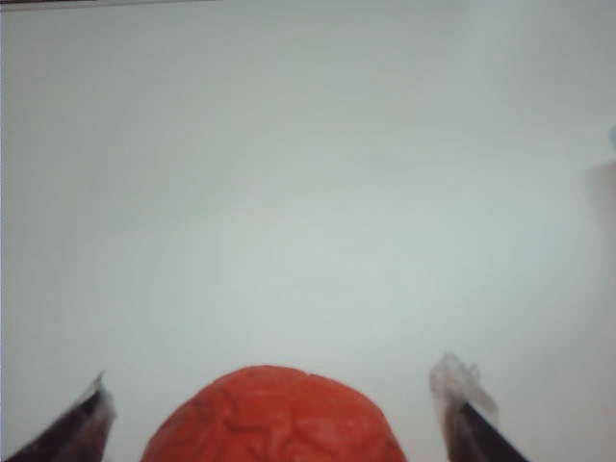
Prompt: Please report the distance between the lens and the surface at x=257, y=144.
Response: 28.7 centimeters

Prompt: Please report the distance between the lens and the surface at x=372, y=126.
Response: 31.7 centimeters

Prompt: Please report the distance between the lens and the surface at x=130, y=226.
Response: 22.6 centimeters

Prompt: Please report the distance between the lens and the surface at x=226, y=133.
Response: 29.4 centimeters

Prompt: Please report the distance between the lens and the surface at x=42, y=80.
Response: 32.0 centimeters

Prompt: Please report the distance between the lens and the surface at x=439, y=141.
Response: 31.0 centimeters

